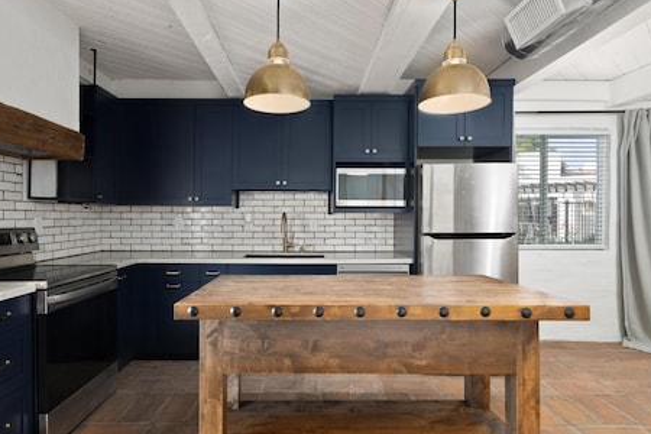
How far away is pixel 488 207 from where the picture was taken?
4267mm

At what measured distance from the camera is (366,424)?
254 cm

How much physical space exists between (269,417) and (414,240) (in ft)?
7.49

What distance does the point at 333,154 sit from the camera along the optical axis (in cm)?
474

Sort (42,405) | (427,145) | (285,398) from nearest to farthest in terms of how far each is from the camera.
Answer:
(42,405)
(285,398)
(427,145)

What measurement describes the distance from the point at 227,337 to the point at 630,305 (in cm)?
458

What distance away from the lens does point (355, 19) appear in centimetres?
317

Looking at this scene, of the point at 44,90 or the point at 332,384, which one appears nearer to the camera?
the point at 44,90

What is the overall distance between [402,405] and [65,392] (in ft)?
6.58

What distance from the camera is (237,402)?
282 cm

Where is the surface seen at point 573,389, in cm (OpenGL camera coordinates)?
(189, -132, -371)

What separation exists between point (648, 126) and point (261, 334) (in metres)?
4.78

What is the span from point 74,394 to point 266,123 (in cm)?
296

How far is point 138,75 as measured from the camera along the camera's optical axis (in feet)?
15.0

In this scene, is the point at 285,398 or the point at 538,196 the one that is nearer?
the point at 285,398

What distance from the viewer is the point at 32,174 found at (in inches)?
136

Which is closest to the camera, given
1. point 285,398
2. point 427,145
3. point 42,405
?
point 42,405

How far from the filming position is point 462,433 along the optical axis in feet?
8.05

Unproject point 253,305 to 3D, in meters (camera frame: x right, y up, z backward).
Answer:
(-0.31, -0.38, -2.00)

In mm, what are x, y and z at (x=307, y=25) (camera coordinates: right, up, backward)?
(-130, 1325, -3284)

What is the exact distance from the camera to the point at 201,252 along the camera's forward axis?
4864 mm

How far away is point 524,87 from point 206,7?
2.99 m

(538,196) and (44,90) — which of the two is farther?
(538,196)
